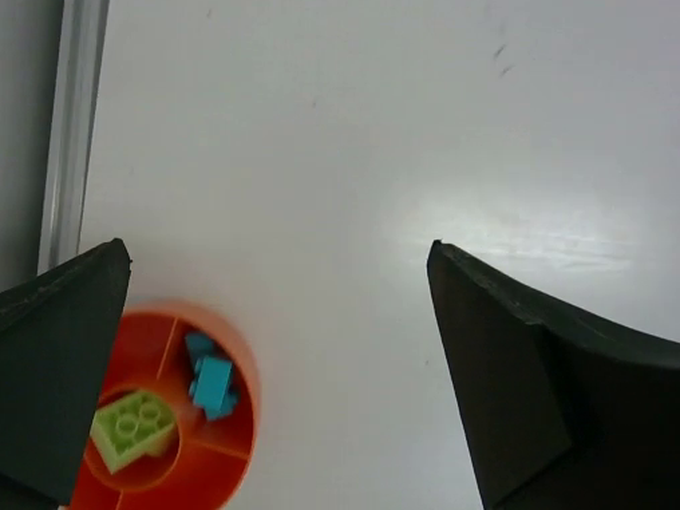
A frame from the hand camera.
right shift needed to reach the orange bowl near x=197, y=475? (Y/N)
N.
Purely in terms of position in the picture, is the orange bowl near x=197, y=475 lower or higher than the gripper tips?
Lower.
